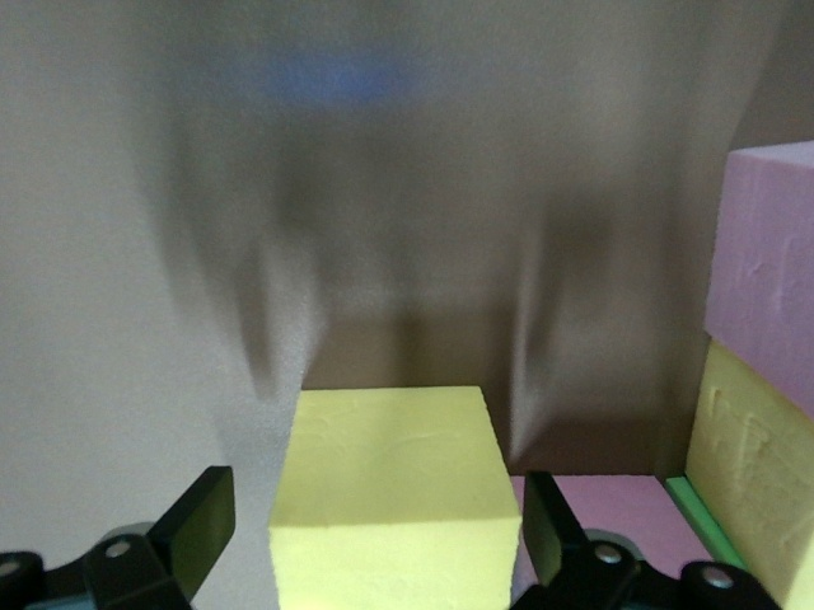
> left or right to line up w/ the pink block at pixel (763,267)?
right
